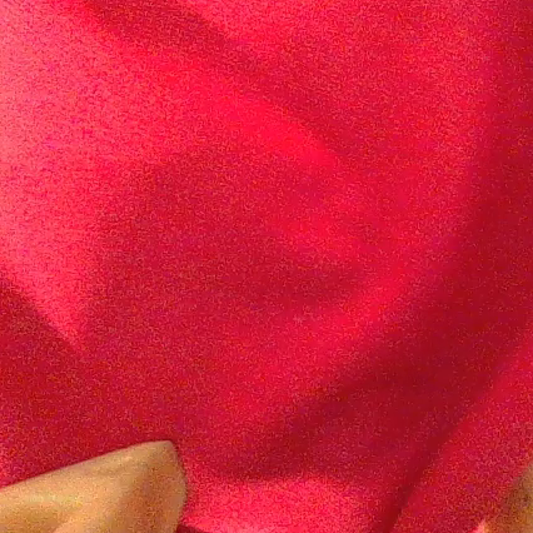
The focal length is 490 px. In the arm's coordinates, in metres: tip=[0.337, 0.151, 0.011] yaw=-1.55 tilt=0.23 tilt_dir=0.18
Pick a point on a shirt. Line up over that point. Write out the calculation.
Shirt: at (294, 227)
Spot straight below the gripper: (327, 462)
Gap right in the image: about -0.004 m
Gap up in the image: about 0.046 m
Image right, in the arm's axes = (cos(yaw), sin(yaw)) = (cos(-1.55), sin(-1.55)) = (0.021, -1.000)
Image up, in the arm's axes = (-sin(yaw), cos(yaw)) = (1.000, 0.021)
Move = gap right * image right + gap up * image up = -0.004 * (0.021, -1.000) + 0.046 * (1.000, 0.021) = (0.046, 0.005) m
New position = tip + move = (0.337, 0.151) + (0.046, 0.005) = (0.383, 0.156) m
Length of the move = sqrt(0.046^2 + 0.005^2) = 0.046 m
Lined up before the move (within 0.02 m)? 0.046 >= 0.02, so no
